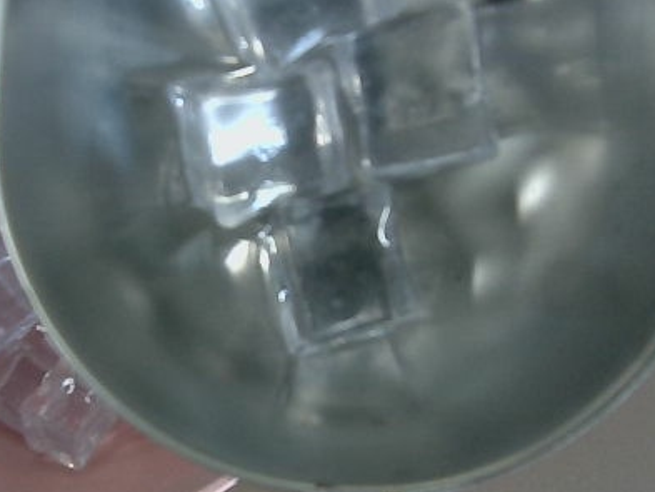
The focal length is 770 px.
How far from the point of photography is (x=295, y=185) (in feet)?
0.41

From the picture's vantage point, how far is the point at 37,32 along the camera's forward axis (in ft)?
0.40

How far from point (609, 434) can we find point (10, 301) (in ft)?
0.72

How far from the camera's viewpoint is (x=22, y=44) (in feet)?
0.40

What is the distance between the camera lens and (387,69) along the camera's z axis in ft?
0.43

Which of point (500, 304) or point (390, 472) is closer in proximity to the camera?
point (390, 472)

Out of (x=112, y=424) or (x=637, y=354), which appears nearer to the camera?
(x=637, y=354)

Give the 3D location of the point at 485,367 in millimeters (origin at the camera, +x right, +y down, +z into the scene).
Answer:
(25, 20, 124)

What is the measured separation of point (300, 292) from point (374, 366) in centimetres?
1.6

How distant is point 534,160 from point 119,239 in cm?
7.0

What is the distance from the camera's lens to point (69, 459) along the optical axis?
0.22m

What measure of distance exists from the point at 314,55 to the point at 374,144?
0.061 ft

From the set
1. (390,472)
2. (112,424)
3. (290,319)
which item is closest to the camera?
(390,472)

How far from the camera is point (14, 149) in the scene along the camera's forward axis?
120 mm

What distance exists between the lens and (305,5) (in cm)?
13.4

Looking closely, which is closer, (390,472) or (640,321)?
(390,472)

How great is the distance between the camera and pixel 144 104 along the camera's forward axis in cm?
13.0

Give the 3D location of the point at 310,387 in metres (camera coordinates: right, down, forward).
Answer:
(-0.003, 0.022, 0.118)

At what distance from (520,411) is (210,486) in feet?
0.32

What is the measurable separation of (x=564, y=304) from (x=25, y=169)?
0.09 meters

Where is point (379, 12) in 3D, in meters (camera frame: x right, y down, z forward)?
(0.009, -0.040, 0.135)

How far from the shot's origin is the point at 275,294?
0.12m

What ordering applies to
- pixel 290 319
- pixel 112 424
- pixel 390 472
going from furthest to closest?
pixel 112 424 > pixel 290 319 > pixel 390 472
